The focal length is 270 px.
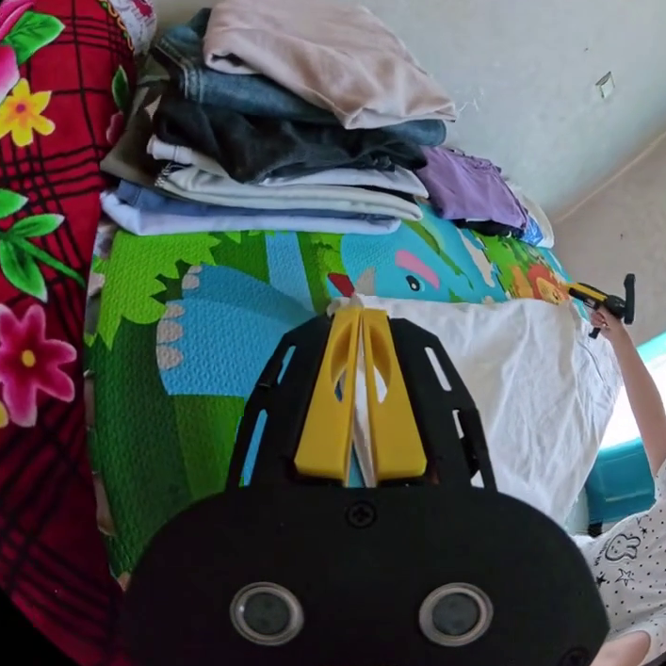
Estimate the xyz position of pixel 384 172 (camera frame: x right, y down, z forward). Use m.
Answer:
(0.066, -0.216, 0.313)

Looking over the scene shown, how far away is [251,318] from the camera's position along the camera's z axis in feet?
0.848

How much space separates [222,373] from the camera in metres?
0.226

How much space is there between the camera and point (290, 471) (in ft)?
0.219

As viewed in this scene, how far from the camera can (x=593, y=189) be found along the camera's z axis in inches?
39.87

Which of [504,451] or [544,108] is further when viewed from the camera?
[544,108]

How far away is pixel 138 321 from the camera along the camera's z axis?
206 mm

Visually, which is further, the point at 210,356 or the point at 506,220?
the point at 506,220

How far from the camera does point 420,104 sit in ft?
0.734

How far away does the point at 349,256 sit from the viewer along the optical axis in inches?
13.93

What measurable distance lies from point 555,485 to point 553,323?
368 mm

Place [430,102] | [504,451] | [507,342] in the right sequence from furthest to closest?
[507,342] > [504,451] > [430,102]

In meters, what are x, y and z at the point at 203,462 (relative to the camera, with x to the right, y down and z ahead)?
(-0.105, 0.104, 0.188)

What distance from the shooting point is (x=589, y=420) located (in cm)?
45.3

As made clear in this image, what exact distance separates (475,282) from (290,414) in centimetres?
51.3

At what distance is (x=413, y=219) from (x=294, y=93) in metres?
0.235

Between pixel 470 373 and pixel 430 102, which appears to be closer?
pixel 430 102

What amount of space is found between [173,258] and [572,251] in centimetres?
216.6

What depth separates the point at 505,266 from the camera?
1.893 feet

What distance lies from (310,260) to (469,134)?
2.597 feet

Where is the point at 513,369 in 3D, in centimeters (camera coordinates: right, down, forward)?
(29.9, 6.9, 37.9)

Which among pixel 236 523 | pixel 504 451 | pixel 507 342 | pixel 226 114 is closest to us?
pixel 236 523

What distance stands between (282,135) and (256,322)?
17.7 centimetres
